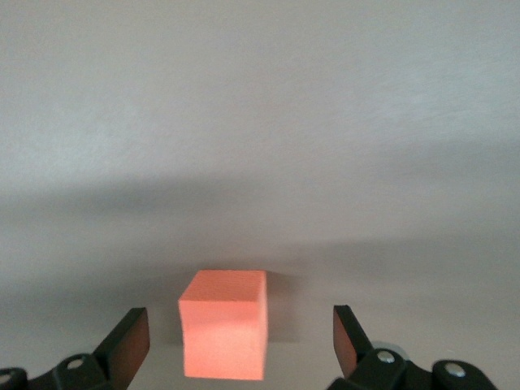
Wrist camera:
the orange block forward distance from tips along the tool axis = 5.3 centimetres.
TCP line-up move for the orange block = 1.5 centimetres to the left, then 3.8 centimetres down.
